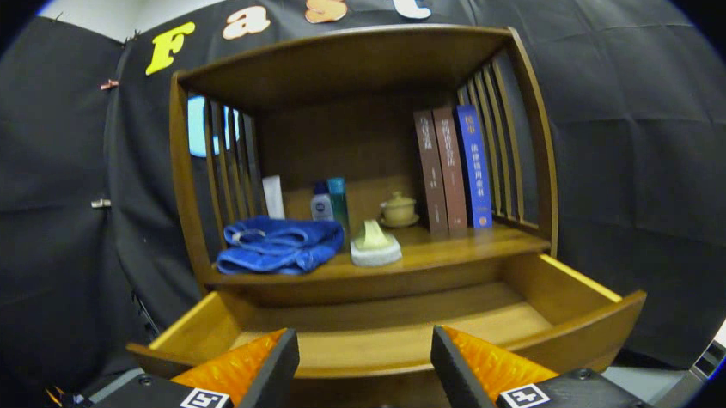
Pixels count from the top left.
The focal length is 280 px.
(1) Okay, the wooden cabinet @ (358, 156) versus the white dish @ (375, 258): which one's closer to the camera?
Solution: the white dish
(2) What distance is the folded blue towel @ (280, 246) from the camera at?
Solution: about 41.5 centimeters
(3) Looking at this photo, is the white tube @ (273, 196) farther from the camera than the table @ (460, 246)?
Solution: yes
(4) The little lidded ceramic cup @ (399, 210) further away than the drawer @ (402, 328)?
Solution: yes
(5) Is the point at (328, 322) located more distant from the camera compared to the point at (482, 127)?
Solution: no
(6) depth of the point at (523, 256)
Solution: about 38.7 centimeters
